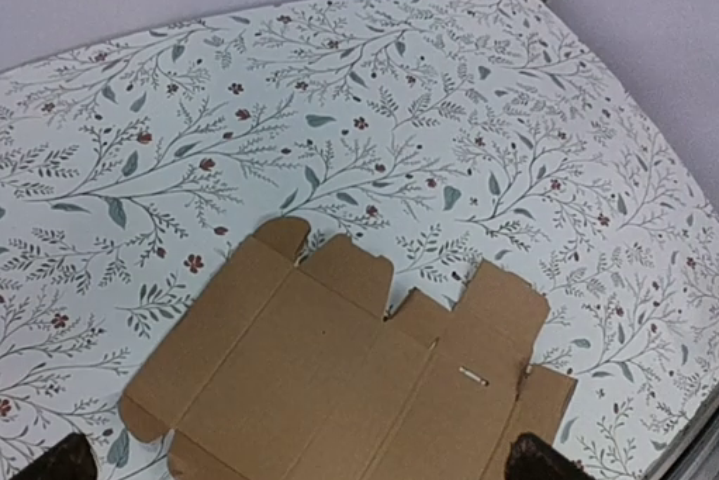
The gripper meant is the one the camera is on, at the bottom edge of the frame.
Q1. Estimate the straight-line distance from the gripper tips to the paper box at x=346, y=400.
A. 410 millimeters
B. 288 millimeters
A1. B. 288 millimeters

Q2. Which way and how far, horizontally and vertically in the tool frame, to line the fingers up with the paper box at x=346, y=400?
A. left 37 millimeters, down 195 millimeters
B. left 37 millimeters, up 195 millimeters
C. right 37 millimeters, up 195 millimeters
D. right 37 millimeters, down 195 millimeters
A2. D. right 37 millimeters, down 195 millimeters

